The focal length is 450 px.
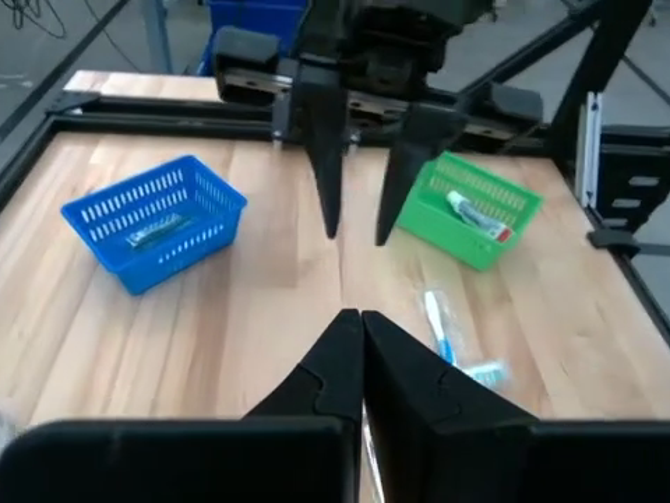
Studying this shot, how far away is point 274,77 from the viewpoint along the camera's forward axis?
25.0 centimetres

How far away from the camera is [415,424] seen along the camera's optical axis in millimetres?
63

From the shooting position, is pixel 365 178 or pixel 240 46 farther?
pixel 365 178

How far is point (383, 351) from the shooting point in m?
0.082

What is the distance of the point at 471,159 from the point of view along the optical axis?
67.3cm

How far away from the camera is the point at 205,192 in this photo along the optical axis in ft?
1.688

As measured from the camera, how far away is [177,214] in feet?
1.732

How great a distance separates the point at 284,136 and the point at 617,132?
53.3 cm

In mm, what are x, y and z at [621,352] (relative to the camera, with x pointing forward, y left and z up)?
(456, -286, -101)

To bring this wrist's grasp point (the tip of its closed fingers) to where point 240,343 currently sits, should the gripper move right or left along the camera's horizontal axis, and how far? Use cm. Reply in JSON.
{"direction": "left", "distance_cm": 9.5}

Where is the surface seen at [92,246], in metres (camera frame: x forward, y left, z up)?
(0.406, 0.223, 0.005)

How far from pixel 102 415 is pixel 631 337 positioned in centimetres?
50.9

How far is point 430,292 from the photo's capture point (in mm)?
478

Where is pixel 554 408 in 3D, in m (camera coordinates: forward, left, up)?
(0.404, -0.195, -0.140)

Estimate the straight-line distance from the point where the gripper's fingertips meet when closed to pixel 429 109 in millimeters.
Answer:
168

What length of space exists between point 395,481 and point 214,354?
1.170 feet

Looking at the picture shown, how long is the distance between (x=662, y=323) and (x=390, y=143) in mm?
399

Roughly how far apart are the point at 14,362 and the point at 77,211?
0.154 meters

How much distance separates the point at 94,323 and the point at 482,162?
54.8 cm

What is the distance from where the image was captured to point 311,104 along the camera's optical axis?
0.773ft

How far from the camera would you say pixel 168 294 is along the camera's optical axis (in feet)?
1.467

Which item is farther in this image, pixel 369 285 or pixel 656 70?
pixel 656 70

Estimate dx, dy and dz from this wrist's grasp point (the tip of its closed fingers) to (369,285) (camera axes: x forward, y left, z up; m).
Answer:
(0.372, -0.029, -0.016)

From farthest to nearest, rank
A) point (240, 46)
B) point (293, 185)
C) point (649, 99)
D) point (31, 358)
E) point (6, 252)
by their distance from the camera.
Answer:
point (649, 99) → point (293, 185) → point (6, 252) → point (31, 358) → point (240, 46)

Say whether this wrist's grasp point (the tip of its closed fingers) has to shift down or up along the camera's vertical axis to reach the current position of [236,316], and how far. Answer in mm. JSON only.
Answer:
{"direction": "down", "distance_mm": 43}

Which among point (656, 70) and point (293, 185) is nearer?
point (293, 185)

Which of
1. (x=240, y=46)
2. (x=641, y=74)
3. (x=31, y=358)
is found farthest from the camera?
(x=641, y=74)
